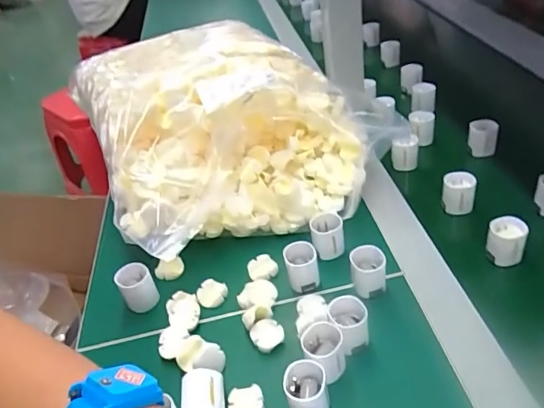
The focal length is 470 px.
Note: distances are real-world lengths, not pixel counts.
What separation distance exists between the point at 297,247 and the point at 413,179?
10.57 inches

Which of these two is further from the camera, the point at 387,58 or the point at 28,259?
the point at 28,259

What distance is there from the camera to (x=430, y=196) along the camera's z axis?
2.041 feet

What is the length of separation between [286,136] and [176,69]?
14.3 centimetres

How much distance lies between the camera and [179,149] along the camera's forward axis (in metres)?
0.49

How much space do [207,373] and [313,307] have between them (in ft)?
0.34

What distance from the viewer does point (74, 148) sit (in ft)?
5.15

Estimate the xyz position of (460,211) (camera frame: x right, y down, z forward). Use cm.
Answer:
(19.7, 0.8, 48.6)

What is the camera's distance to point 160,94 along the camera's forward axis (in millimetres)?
487

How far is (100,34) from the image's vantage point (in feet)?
7.60

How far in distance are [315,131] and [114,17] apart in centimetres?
199.0

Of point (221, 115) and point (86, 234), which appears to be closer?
point (221, 115)

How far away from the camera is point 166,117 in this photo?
19.58 inches

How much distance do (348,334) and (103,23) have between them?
2.36 m

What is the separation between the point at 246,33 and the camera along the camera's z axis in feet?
1.97

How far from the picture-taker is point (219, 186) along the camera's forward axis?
46.4 cm

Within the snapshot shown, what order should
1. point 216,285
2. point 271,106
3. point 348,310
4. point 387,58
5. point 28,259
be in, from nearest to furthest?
point 348,310
point 216,285
point 271,106
point 387,58
point 28,259

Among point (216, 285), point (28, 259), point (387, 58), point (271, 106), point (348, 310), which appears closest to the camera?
point (348, 310)

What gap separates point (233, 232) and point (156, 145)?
0.379 feet

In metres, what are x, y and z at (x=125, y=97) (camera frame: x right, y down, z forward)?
(-0.153, -0.112, 0.503)

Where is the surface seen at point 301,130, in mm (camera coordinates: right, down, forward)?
(34, -85, 547)

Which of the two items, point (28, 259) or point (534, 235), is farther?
point (28, 259)

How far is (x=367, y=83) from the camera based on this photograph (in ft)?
2.25
